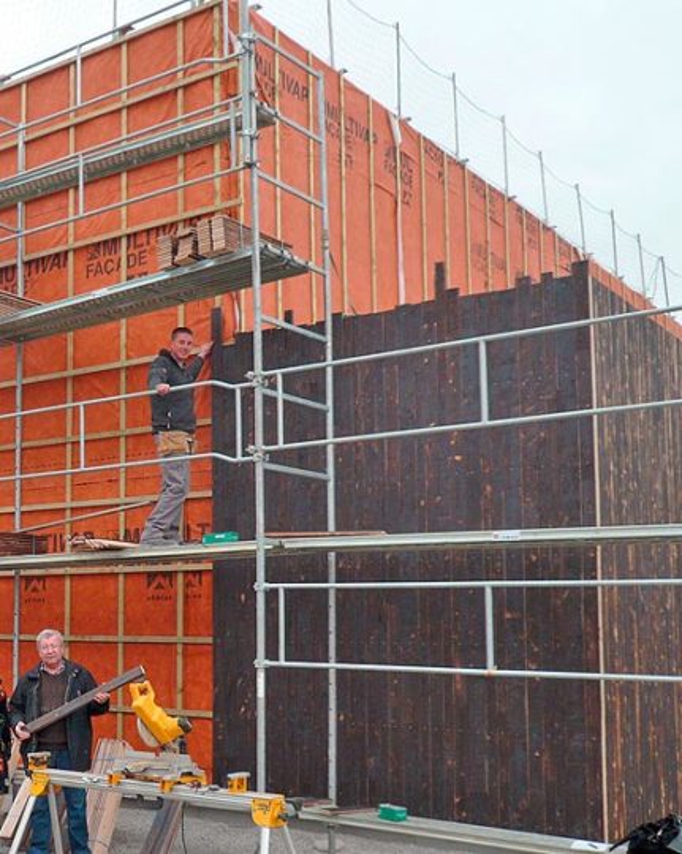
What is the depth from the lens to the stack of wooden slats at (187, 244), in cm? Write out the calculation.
Edges: (186, 229), (186, 265)
Real size parallel to the image plane ≈ 30.3 cm
Size in the image = 265 − 229 = 36 px
Focal length ≈ 1140 px
Depth = focal length × real size ÷ size in the image = 1140 × 30.3 ÷ 36 = 959.5 cm
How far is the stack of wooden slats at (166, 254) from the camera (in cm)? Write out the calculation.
Edges: (165, 234), (165, 269)
Real size parallel to the image plane ≈ 30.2 cm
Size in the image = 269 − 234 = 35 px
Depth = focal length × real size ÷ size in the image = 1140 × 30.2 ÷ 35 = 983.7 cm
